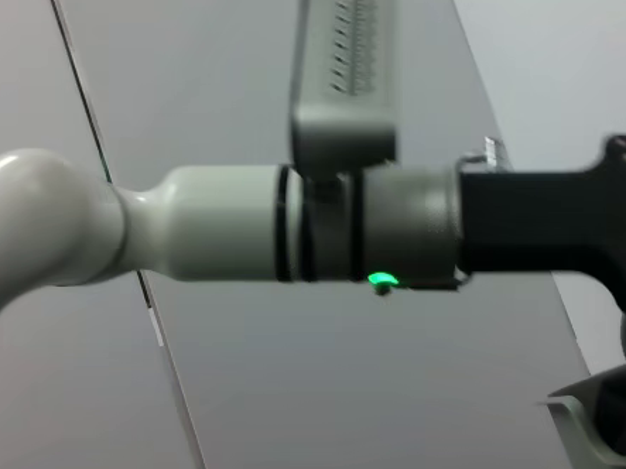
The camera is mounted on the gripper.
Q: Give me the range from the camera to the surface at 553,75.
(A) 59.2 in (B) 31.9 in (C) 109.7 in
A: B
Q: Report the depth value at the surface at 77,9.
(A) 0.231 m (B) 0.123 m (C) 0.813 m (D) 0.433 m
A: C
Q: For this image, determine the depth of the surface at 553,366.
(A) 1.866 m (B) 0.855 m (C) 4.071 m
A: B
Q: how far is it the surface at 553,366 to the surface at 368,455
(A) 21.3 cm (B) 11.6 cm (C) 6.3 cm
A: A
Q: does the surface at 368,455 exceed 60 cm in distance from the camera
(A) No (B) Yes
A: B
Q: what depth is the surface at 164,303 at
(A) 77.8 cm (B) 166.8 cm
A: A
